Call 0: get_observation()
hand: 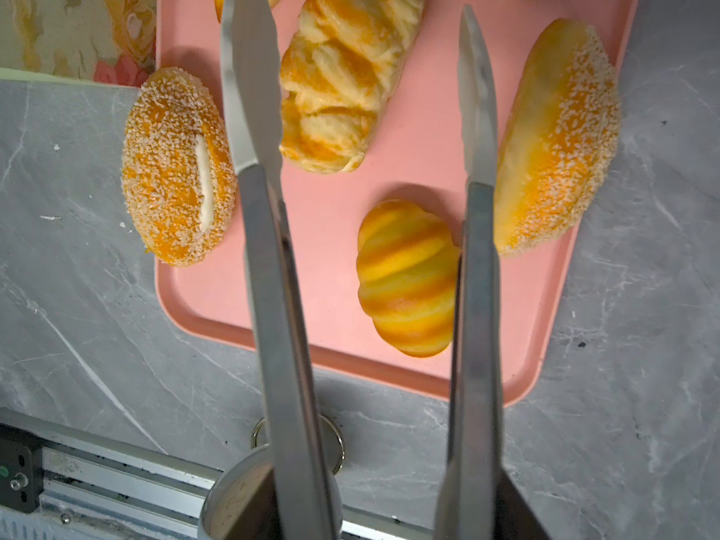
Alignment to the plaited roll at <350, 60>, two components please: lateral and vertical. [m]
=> Left: 0.014 m; up: 0.067 m
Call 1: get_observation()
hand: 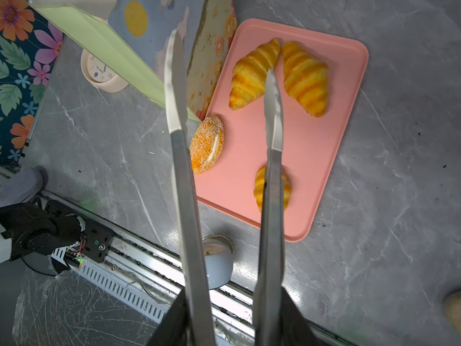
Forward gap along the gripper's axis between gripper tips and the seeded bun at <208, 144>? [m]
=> 0.318 m
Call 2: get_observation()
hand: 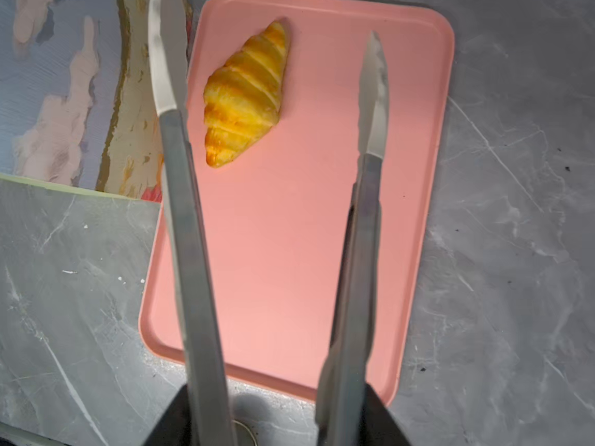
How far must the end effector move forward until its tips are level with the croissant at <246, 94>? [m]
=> 0.278 m
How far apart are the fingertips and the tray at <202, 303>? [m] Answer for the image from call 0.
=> 0.254 m
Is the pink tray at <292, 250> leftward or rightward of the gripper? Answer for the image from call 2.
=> Right
